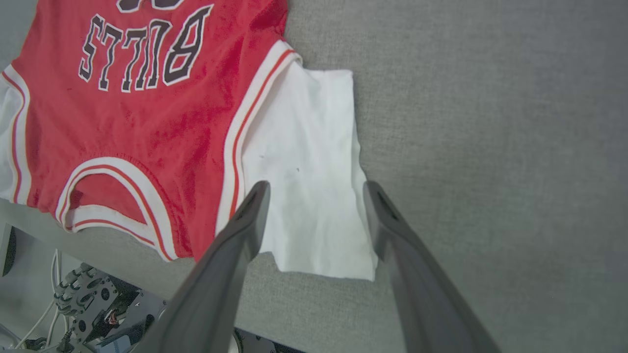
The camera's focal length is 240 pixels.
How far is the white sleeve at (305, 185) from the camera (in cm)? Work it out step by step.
Actual size: about 13.8 cm
Edges: (289, 66), (317, 274)
Apparent size = sqrt((317 - 289)^2 + (274 - 66)^2) = 210 px
Distance = focal length * actual size / apparent size = 240 * 13.8 / 210 = 15.8 cm
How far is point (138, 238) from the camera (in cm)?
19.3
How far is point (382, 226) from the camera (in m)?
0.084
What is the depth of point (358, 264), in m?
0.147
